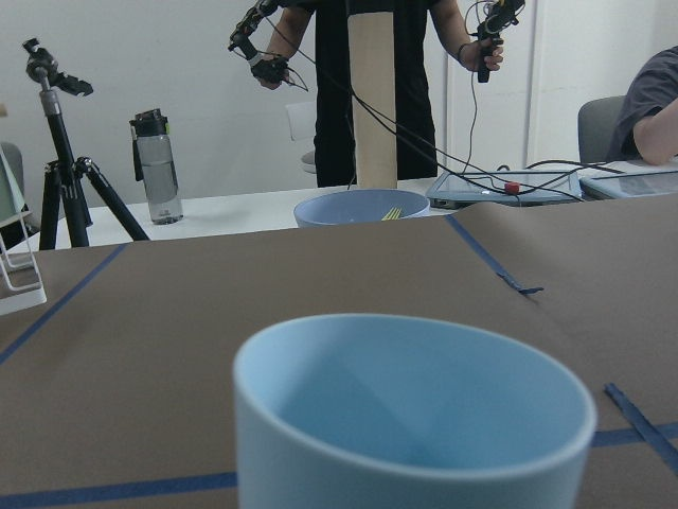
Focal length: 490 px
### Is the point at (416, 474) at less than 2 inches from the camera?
nope

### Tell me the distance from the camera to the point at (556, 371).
6.0 inches

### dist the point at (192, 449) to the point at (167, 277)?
10.3 inches

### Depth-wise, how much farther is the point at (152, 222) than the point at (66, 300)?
24.9 inches

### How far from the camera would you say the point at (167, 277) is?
19.4 inches

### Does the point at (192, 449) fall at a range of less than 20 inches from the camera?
yep

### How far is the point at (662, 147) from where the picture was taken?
47.9 inches

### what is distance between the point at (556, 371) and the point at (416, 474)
3.1 inches

